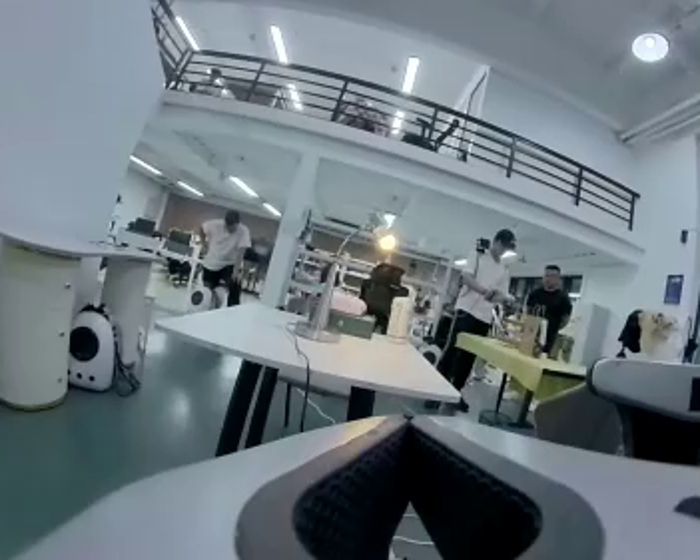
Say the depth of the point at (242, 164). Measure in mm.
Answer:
5180
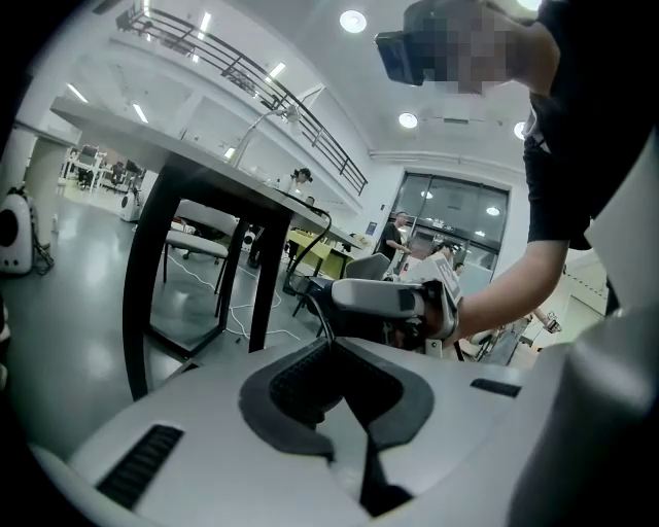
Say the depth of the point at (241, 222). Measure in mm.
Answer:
661
